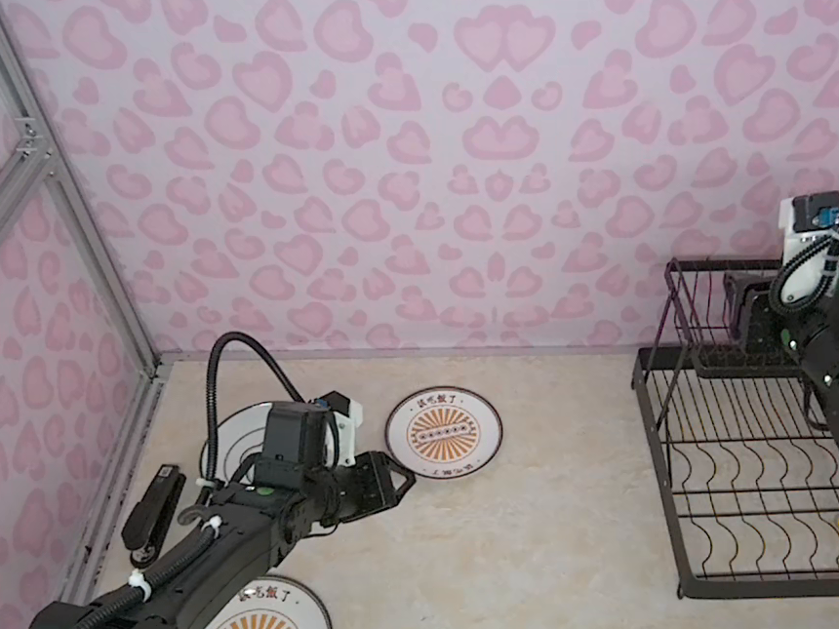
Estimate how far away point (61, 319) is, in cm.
103.2
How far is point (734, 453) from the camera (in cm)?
106.9
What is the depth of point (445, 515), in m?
1.041
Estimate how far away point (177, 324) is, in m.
1.227
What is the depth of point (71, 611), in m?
0.475
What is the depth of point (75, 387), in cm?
107.2
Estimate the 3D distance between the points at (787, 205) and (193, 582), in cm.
58.0
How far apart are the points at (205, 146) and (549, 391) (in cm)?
61.9
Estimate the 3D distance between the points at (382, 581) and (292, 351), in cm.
48.3
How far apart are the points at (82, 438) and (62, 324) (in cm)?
17.3
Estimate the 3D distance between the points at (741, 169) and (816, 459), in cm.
43.2
